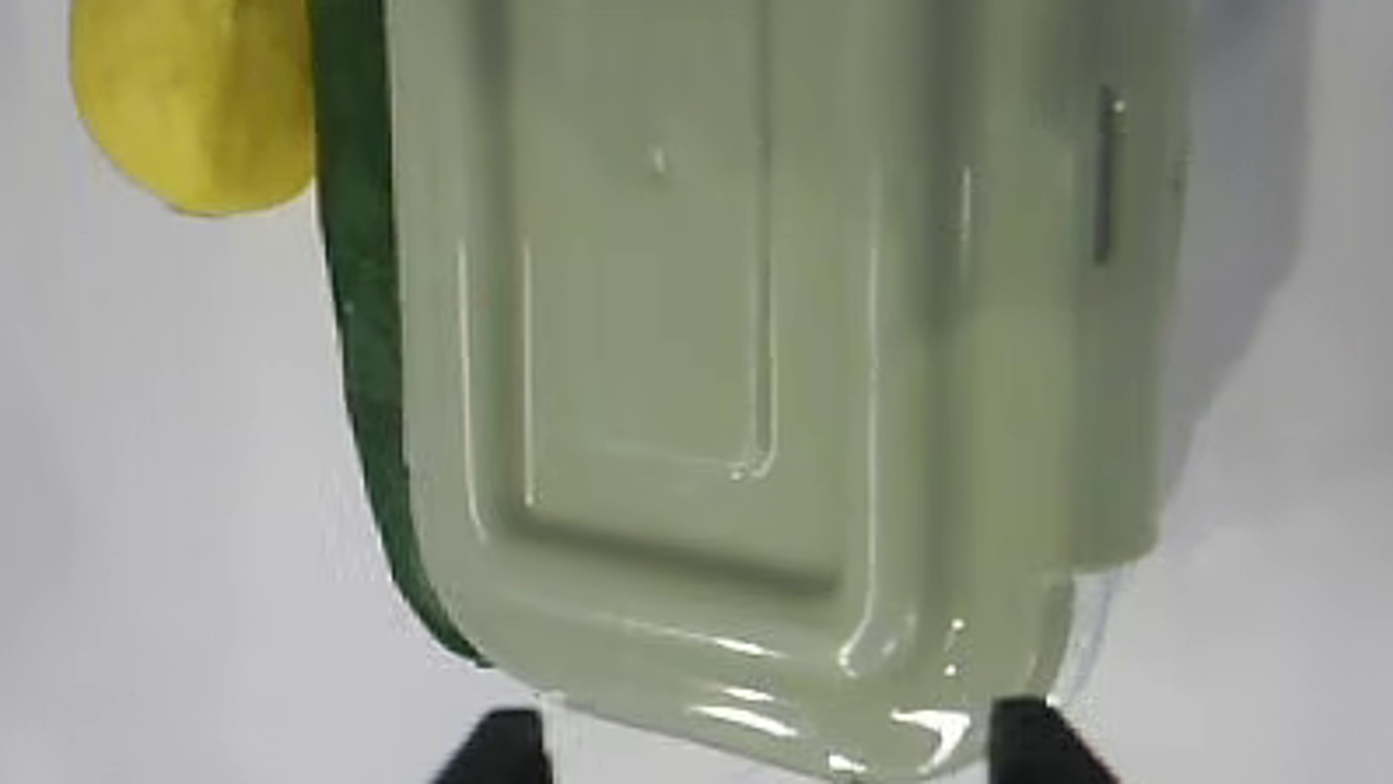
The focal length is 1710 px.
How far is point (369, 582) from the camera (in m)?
0.353
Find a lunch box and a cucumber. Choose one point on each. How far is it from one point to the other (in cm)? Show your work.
Lunch box: at (726, 208), depth ≈ 20.3 cm
Cucumber: at (355, 208), depth ≈ 27.1 cm
Difference across the image ≈ 6.1 cm
Depth difference = 27.1 - 20.3 = 6.8 cm
Distance = √(difference across the image² + depth difference²) = √(6.1² + 6.8²) = 9.1 cm
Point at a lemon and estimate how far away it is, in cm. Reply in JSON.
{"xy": [194, 19], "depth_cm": 28.5}
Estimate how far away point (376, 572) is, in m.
0.351
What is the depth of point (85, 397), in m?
0.400
